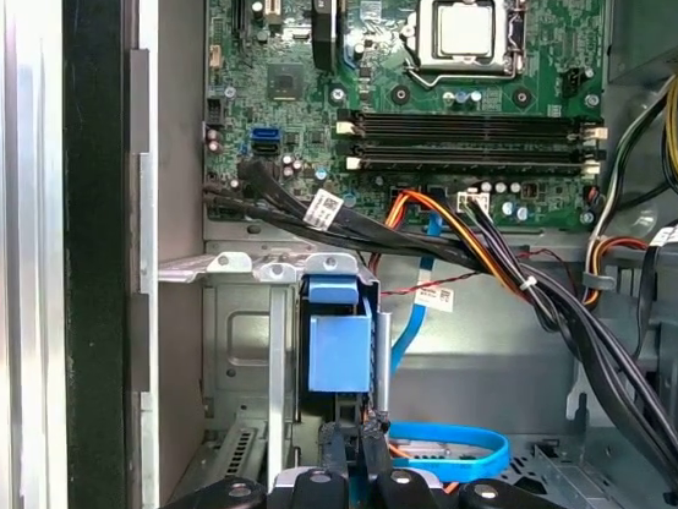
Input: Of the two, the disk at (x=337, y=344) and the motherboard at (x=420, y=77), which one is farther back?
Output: The motherboard
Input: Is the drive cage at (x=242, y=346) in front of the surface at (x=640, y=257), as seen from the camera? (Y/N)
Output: N
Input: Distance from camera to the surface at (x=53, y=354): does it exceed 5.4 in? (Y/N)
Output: Y
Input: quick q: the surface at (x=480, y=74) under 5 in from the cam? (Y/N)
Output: N
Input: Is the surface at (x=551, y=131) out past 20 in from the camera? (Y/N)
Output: N
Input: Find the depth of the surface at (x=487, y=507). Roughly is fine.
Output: 4 in
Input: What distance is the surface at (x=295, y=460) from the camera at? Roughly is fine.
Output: 7 in
